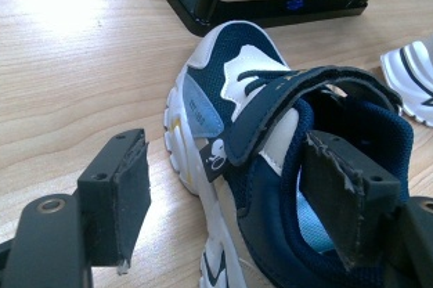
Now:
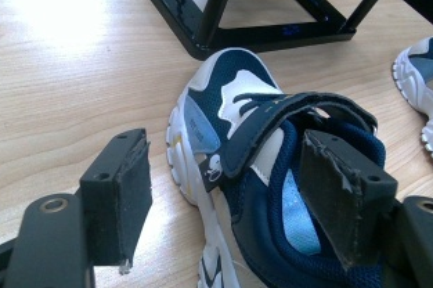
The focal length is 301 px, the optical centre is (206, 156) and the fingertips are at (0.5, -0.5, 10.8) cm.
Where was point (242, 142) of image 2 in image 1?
[248, 125]
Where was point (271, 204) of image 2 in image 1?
[284, 196]
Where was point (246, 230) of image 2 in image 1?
[255, 226]
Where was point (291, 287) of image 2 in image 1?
out of view
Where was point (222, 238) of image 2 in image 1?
[226, 233]
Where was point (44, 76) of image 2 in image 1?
[28, 54]
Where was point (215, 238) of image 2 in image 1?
[218, 232]
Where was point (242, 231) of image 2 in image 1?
[250, 227]
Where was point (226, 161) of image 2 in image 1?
[230, 147]
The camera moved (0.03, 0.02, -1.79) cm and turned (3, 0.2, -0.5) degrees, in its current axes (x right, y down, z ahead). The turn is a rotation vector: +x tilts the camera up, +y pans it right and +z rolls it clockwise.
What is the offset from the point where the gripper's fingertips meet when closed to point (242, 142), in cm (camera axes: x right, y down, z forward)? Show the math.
Same point in image 1: (248, 125)
Lens distortion: small
With the camera's turn undone = (248, 125) rotated by (-3, -0.2, 0.5) degrees = (247, 141)
Parallax in x = 247 − 242 = 5 px, too small to triangulate
Depth ≈ 13.7 cm
Right of the camera = (x − centre x) × depth ÷ focal length = (242 − 206) × 13.7 ÷ 301 = 1.6 cm
Down from the camera = (y − centre y) × depth ÷ focal length = (142 − 156) × 13.7 ÷ 301 = -0.6 cm
Offset = (right, down, depth) − fingertips = (1.6, -0.6, 13.7) − (0.5, -0.5, 10.8) = (1.1, -0.1, 2.9) cm
Is that point where the fingertips would close? no
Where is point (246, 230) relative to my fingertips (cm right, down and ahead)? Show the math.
Same point in image 1: (255, 226)
Lens distortion: small
With the camera's turn undone = (255, 226) rotated by (-3, -0.2, 0.5) degrees = (254, 243)
Parallax in y = 243 − 230 = 13 px
Pixels from centre = 243 − 156 = 87 px
Depth = (focal length × move down − pixels from centre × move ahead) ÷ parallax = (301 × 0.02 − 87 × (-1.79)) ÷ 13 = (6.02 − (-155.73)) ÷ 13 = 161.75 ÷ 13 = 12.4 cm
Right of the camera = (x − centre x) × depth ÷ focal length = (246 − 206) × 12.4 ÷ 301 = 1.6 cm
Down from the camera = (y − centre y) × depth ÷ focal length = (230 − 156) × 12.4 ÷ 301 = 3.0 cm
Offset = (right, down, depth) − fingertips = (1.6, 3.0, 12.4) − (0.5, -0.5, 10.8) = (1.1, 3.5, 1.6) cm
Is that point where the fingertips would close? no
